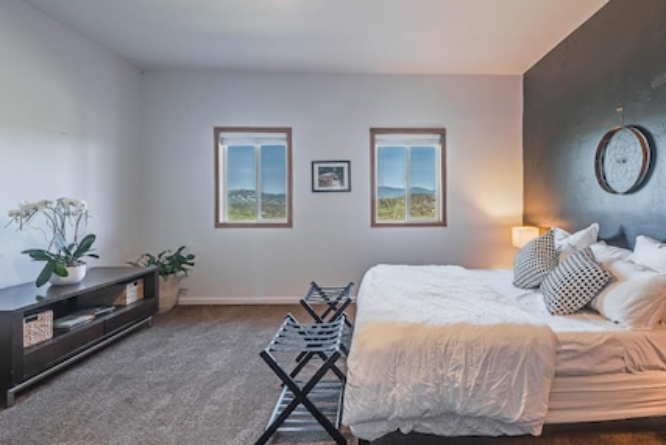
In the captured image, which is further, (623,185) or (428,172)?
(428,172)

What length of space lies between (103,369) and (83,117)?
7.86 feet

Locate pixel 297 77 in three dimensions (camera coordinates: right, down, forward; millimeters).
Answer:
(-389, -1728, 4680)

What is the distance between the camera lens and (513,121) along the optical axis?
4.48 meters

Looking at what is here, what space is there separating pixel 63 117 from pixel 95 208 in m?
0.91

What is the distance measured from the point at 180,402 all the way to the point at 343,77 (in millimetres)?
3666

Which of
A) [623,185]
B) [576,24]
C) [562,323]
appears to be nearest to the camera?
[562,323]

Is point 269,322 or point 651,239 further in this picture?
point 269,322

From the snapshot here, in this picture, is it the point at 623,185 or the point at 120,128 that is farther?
the point at 120,128

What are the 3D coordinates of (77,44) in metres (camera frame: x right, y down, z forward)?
(-2.34, -1.67, 3.96)

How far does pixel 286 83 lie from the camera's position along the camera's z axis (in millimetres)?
4696

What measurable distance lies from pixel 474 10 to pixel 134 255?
14.4ft

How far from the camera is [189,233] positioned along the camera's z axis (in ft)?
16.1

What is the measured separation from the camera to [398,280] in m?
2.99

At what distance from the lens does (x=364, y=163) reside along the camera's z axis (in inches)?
184

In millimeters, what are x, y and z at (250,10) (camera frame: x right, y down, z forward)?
(-629, -1689, 3170)

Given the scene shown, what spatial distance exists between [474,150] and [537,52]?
125 cm

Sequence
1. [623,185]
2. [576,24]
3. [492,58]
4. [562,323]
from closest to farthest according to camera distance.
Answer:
1. [562,323]
2. [623,185]
3. [576,24]
4. [492,58]

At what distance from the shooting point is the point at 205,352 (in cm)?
334

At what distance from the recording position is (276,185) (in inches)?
191

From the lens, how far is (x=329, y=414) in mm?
2259

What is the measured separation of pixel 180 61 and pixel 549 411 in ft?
15.4

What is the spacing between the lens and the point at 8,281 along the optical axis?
3.29m
